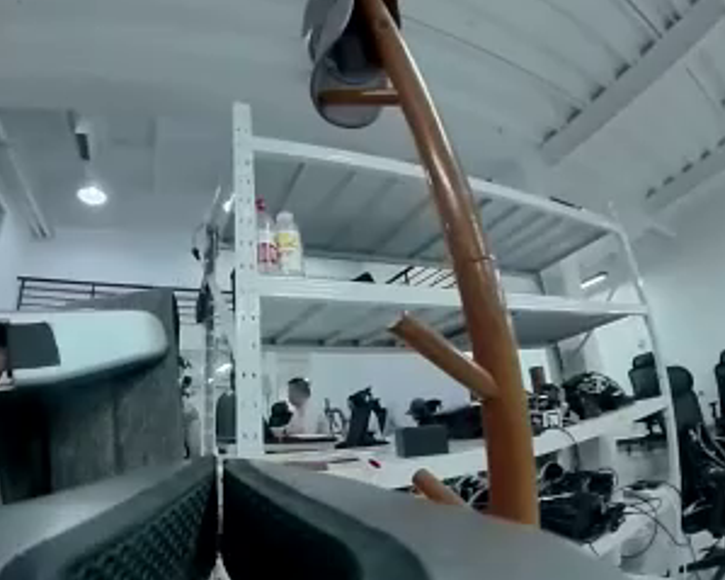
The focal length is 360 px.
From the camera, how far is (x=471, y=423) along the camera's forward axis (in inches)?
52.66

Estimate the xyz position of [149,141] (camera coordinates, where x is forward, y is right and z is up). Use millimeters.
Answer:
(3842, -2568, 1919)

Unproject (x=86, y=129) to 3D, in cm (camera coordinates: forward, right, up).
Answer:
(328.6, -317.3, 199.7)

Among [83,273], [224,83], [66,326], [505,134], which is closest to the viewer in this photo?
[66,326]

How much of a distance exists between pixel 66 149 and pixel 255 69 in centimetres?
377.0

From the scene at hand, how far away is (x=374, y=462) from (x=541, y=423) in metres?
0.699

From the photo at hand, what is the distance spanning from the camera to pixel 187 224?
5.490 metres

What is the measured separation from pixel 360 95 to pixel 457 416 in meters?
1.245

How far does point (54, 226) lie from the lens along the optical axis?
485.4cm

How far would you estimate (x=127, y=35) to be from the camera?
128.6 cm

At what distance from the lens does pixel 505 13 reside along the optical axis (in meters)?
1.748

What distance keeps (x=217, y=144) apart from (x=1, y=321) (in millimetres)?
4776

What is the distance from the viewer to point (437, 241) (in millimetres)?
1725

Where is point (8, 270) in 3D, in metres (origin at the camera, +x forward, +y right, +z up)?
(4.102, -5.684, 0.279)

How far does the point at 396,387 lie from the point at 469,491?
7.561 feet

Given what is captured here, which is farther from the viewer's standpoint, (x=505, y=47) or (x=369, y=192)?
(x=505, y=47)

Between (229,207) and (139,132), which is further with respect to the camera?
(139,132)

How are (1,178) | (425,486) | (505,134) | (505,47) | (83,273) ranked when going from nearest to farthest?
(425,486), (505,47), (505,134), (1,178), (83,273)

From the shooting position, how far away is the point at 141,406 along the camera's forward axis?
146 mm

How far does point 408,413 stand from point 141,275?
4581 millimetres

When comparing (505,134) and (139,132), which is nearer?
(505,134)

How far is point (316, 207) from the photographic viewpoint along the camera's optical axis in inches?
50.67

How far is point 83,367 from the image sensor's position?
11.6cm
